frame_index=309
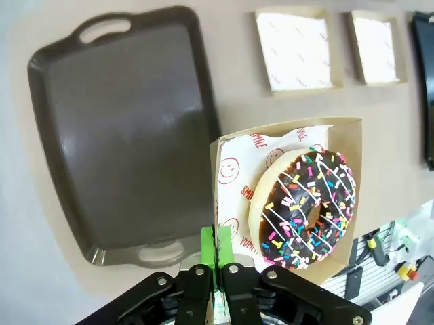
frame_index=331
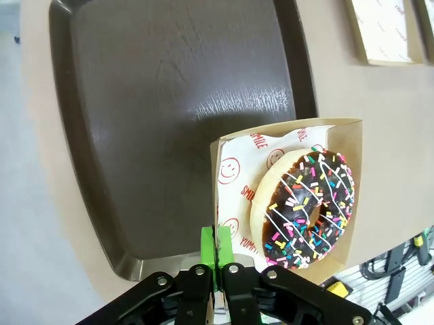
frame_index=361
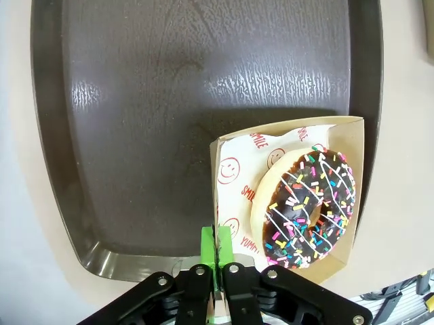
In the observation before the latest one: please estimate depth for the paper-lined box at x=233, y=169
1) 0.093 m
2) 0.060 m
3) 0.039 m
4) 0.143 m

4) 0.143 m

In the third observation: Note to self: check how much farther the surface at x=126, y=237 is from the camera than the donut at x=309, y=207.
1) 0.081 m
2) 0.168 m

1) 0.081 m

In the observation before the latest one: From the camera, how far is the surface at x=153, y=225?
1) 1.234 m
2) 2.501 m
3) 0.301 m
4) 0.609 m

3) 0.301 m

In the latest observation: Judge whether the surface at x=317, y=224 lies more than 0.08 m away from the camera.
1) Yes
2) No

1) Yes

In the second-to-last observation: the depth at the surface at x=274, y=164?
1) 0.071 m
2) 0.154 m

2) 0.154 m

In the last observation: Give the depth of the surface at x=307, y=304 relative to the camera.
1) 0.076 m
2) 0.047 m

1) 0.076 m

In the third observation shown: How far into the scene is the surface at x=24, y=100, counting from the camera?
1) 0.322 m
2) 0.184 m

2) 0.184 m

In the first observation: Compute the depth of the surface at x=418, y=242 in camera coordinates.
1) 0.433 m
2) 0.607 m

2) 0.607 m

